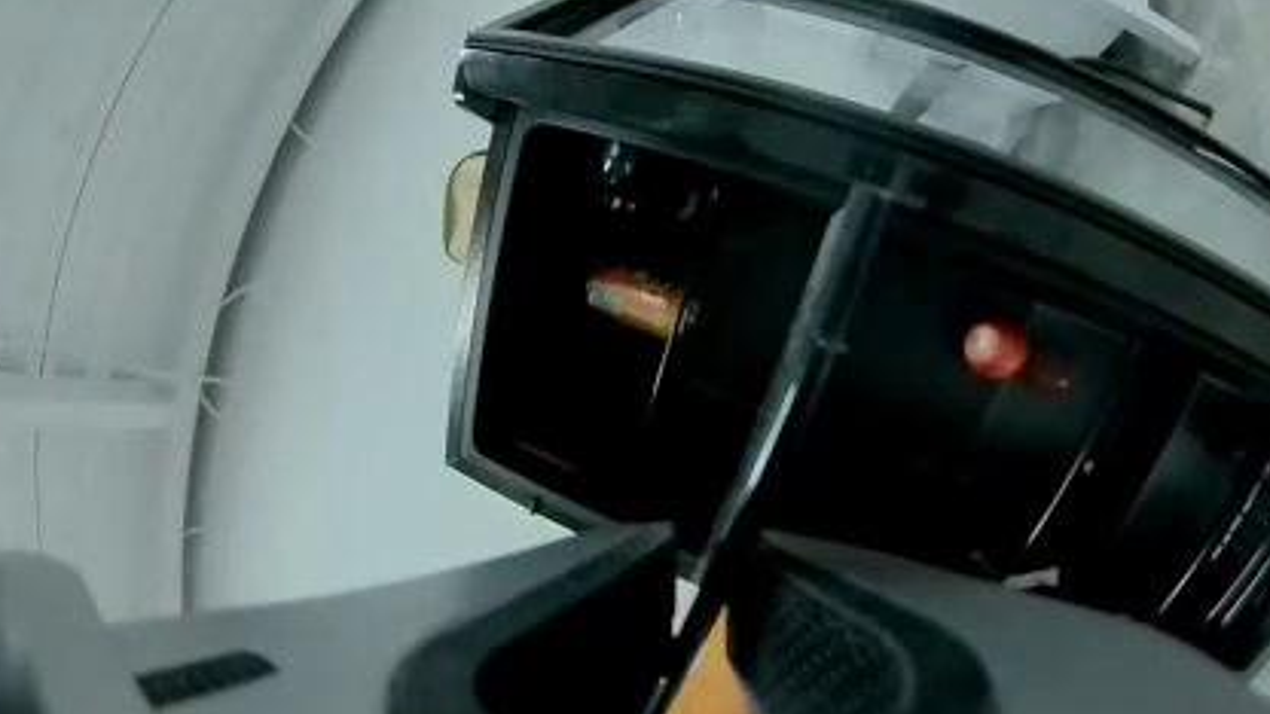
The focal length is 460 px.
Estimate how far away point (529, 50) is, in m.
0.26
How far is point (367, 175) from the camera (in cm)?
136.7
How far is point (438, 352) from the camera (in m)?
1.22
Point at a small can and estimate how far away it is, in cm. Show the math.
Pixel: (627, 297)
Edge pixels: (588, 280), (678, 317)
Size in the image = sqrt((678 - 588)^2 + (317 - 280)^2) = 97 px
Actual size: about 10.1 cm
Depth = focal length * actual size / size in the image = 460 * 10.1 / 97 = 47.9 cm
